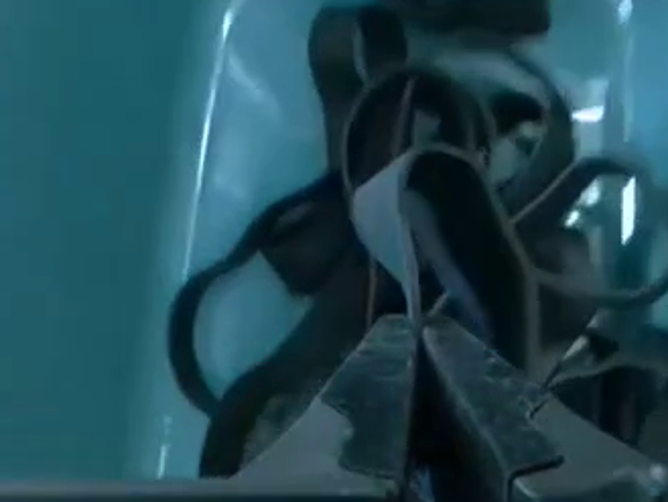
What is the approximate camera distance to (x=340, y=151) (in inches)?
7.81

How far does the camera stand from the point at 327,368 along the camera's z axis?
18.1 centimetres

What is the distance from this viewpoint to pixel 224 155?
226 millimetres

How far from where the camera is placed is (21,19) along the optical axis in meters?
0.17

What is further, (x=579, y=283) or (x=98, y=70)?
(x=98, y=70)

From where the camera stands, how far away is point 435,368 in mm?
86

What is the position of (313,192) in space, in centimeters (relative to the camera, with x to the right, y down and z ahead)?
(-0.6, -1.8, 19.8)

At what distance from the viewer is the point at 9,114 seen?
0.544 feet

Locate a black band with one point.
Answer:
(405, 196)

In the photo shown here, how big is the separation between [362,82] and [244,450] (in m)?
0.11

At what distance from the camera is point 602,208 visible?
0.19 meters

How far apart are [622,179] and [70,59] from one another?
161 millimetres

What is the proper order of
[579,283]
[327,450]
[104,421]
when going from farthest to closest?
[104,421] > [579,283] > [327,450]

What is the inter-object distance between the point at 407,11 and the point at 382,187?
0.301ft

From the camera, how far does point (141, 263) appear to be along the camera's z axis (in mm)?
215

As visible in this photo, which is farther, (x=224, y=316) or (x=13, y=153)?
(x=224, y=316)

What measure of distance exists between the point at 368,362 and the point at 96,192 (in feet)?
0.45

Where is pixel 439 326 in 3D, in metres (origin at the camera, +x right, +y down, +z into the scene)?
(0.016, 0.011, 0.101)
